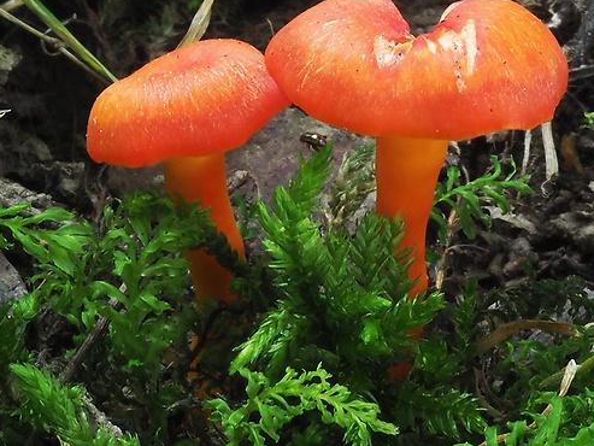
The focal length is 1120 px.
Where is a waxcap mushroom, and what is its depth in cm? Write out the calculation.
Position in the image: (417, 89)
Edges: (280, 86), (562, 93)
Span in the image = √((562 - 280)² + (93 - 86)²) = 282 px
Actual span ≈ 2.7 cm
Depth = focal length · actual span / span in the image = 1120 · 2.7 / 282 = 10.7 cm
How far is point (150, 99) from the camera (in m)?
0.113
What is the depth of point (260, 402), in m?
0.105
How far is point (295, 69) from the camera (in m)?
0.110
